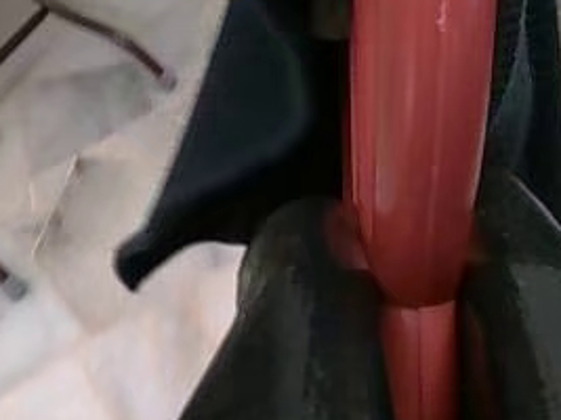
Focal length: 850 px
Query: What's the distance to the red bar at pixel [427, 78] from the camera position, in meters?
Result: 0.07 m.
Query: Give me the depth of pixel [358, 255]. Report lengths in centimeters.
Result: 7 cm.
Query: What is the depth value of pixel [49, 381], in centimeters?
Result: 97 cm.
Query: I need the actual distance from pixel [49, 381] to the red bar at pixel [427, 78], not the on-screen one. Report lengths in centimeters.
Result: 97 cm.
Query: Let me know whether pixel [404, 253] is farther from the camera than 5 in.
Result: Nope.
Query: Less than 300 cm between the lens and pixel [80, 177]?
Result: Yep.
